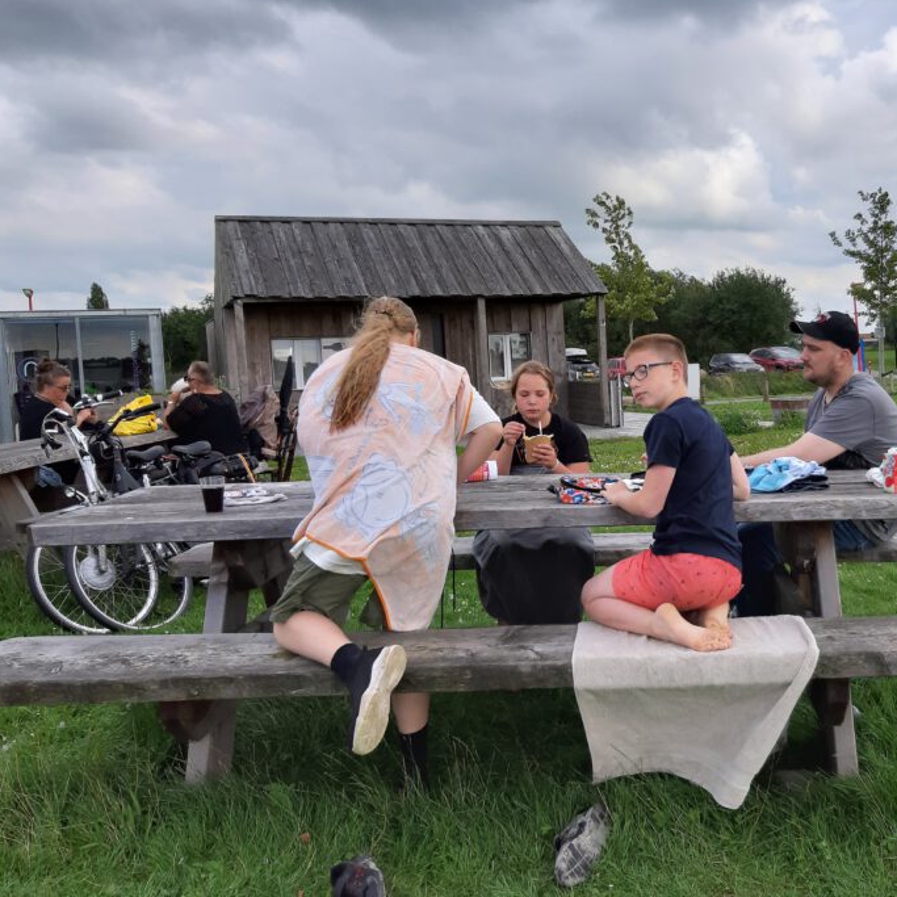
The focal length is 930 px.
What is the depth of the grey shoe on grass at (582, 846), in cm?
269.5
